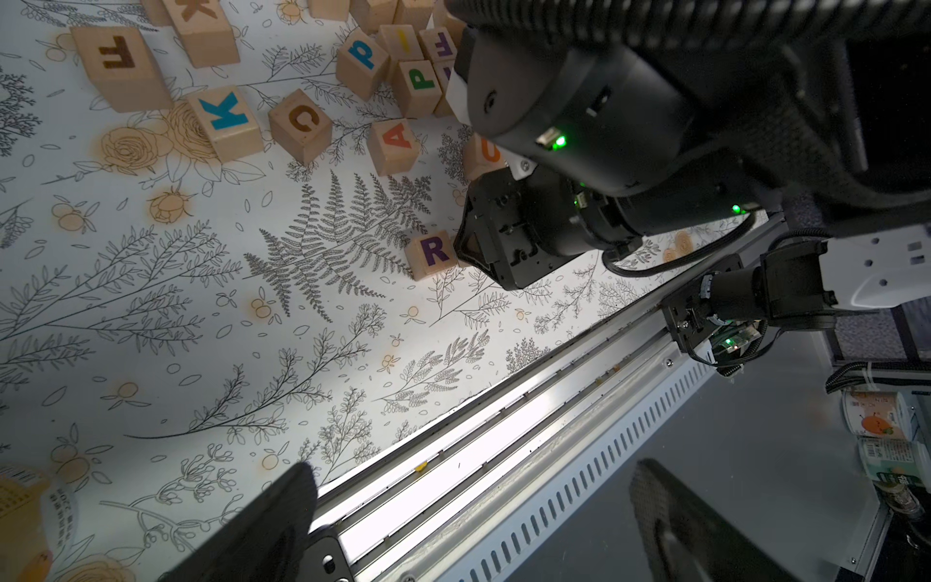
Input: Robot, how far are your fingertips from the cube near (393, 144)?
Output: It's 23.1 cm.
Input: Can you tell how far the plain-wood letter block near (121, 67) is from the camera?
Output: It's roughly 18.7 cm from the lens.
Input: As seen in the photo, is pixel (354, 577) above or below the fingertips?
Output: Pixel (354, 577) appears below the fingertips in the photo.
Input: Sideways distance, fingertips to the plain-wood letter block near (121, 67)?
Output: I'd say 20.0 cm left.
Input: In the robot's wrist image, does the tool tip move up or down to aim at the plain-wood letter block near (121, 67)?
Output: Up.
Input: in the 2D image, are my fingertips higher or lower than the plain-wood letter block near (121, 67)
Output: The fingertips are lower in the 2D image.
